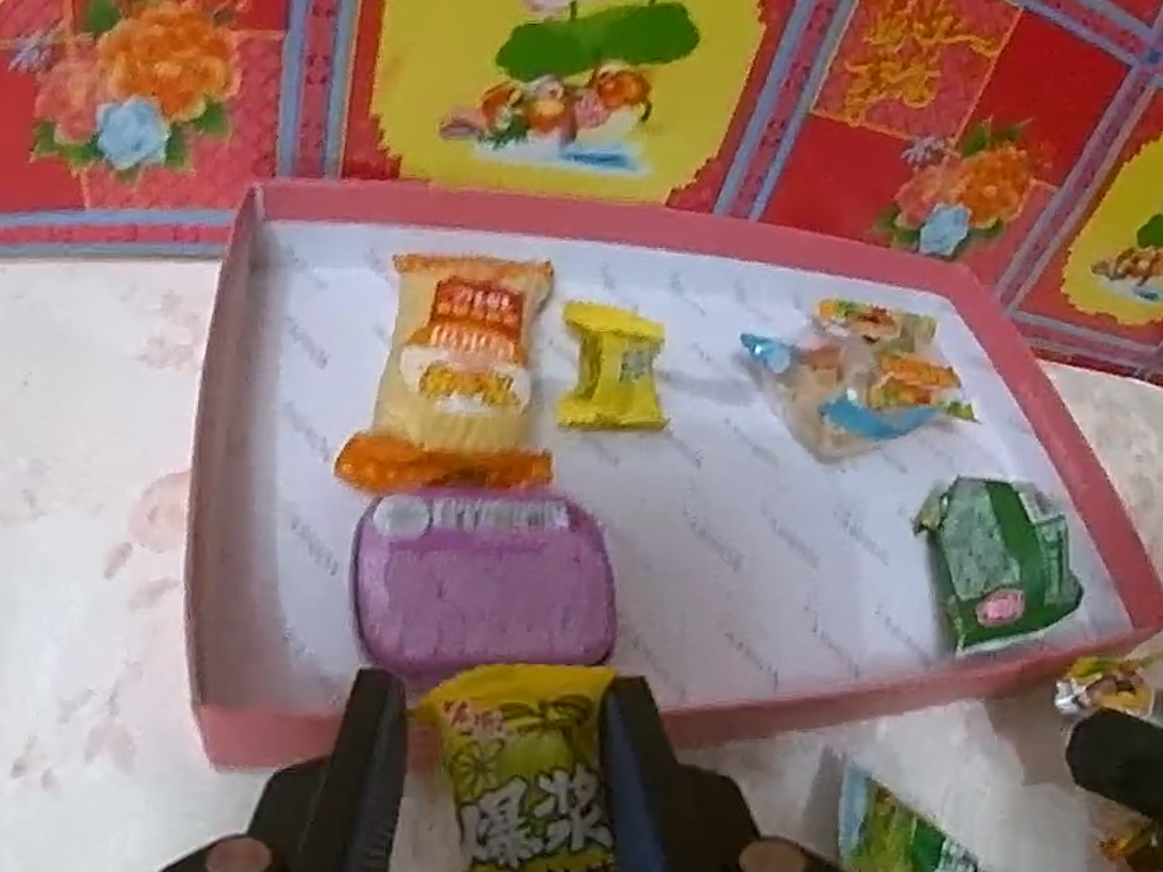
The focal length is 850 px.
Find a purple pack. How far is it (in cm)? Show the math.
Pixel: (462, 581)
Edges: (354, 596), (609, 564)
Size in pixels = √((609 - 354)² + (596 - 564)²) = 257 px
Actual size ≈ 5.9 cm
Depth = focal length × actual size / size in pixels = 850 × 5.9 / 257 = 19.5 cm
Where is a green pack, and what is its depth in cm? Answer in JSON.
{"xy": [994, 537], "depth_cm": 21.8}
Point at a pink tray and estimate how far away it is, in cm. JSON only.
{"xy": [771, 574], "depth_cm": 22.5}
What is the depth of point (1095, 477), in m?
0.243
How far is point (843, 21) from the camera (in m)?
0.224
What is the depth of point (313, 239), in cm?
26.0
